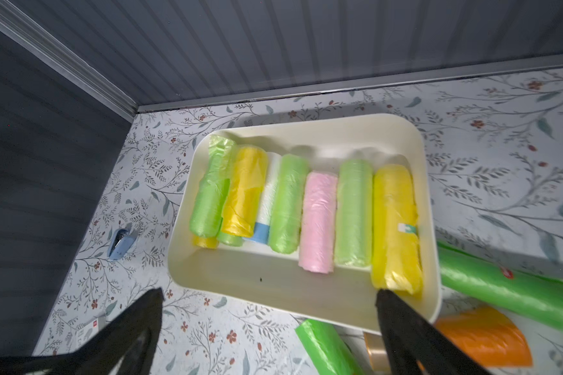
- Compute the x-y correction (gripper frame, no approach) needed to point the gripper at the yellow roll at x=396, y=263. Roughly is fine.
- right 149 millimeters, down 115 millimeters
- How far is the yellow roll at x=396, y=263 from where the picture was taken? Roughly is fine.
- 262 millimeters
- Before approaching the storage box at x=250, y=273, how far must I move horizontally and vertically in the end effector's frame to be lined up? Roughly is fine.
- left 38 millimeters, down 209 millimeters
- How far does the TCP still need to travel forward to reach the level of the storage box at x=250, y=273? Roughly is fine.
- 197 millimeters
